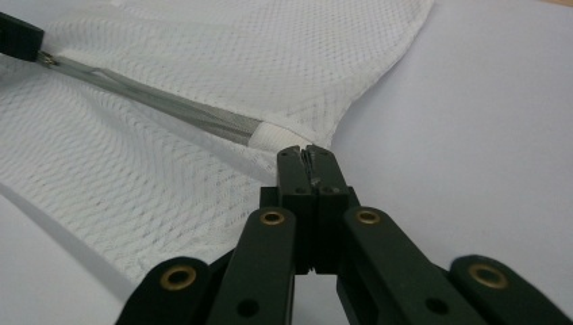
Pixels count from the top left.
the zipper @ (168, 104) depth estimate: 0.204 metres
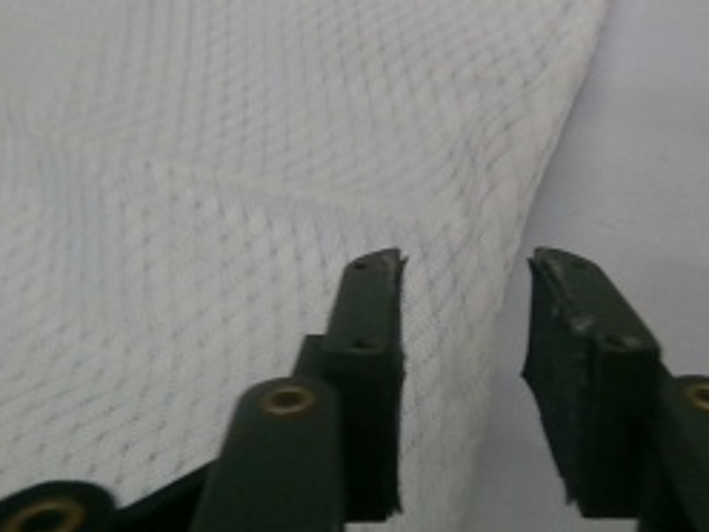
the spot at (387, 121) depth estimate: 0.175 metres
